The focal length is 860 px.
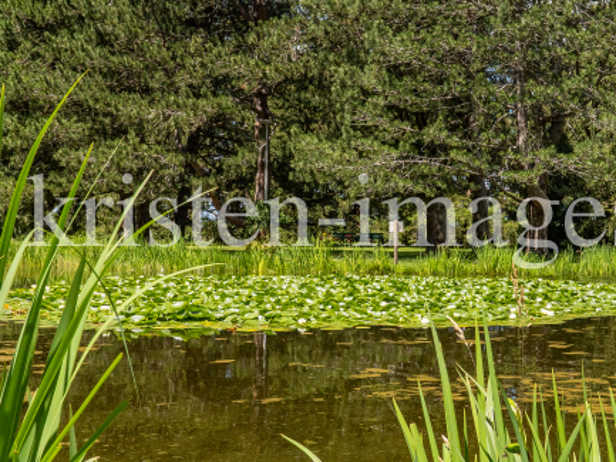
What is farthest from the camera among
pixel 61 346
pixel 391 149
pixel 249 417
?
pixel 391 149

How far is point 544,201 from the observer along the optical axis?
16.1m

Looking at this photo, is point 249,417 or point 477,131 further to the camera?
point 477,131

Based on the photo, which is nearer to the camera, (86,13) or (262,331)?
(262,331)

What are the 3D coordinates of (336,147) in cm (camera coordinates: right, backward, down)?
(57, -1662, -161)

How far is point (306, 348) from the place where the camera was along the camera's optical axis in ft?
21.5

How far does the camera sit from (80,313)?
1107 millimetres

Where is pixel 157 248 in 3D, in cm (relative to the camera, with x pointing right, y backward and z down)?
(-238, -1441, 27)

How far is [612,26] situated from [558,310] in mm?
8741

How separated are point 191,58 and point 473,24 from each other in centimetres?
607

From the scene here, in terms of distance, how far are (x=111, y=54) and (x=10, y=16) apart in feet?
10.3

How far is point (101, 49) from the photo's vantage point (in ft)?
61.8

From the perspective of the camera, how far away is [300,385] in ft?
16.6

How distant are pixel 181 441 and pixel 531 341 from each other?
3.56 metres

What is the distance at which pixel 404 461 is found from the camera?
3389mm

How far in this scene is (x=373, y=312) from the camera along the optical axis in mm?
8430

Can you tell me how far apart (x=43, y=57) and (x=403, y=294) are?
46.1 feet

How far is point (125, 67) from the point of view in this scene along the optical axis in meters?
18.8

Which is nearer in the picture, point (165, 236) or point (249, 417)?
point (249, 417)

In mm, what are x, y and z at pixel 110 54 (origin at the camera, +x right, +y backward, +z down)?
(-4089, -18958, -3725)

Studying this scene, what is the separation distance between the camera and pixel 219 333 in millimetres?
7604

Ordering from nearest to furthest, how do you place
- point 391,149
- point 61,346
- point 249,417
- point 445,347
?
point 61,346 < point 249,417 < point 445,347 < point 391,149

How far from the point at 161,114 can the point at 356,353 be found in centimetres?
1321
